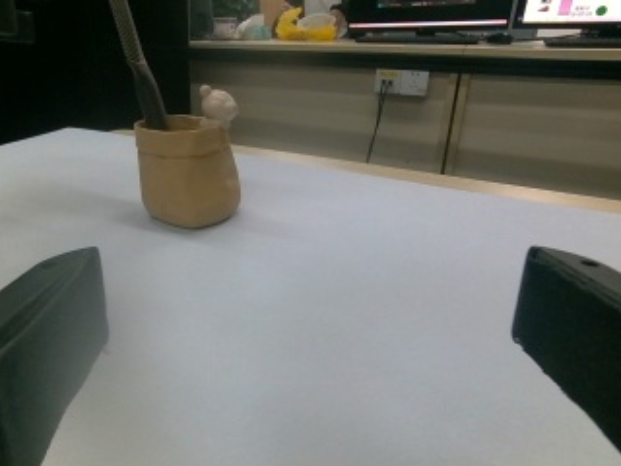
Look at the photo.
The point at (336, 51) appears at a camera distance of 55.4 inches.
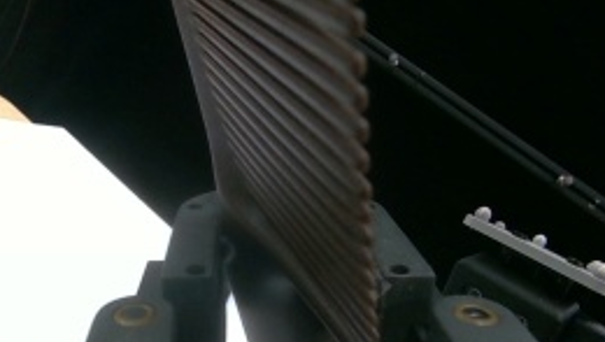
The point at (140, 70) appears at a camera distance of 51.6 inches.
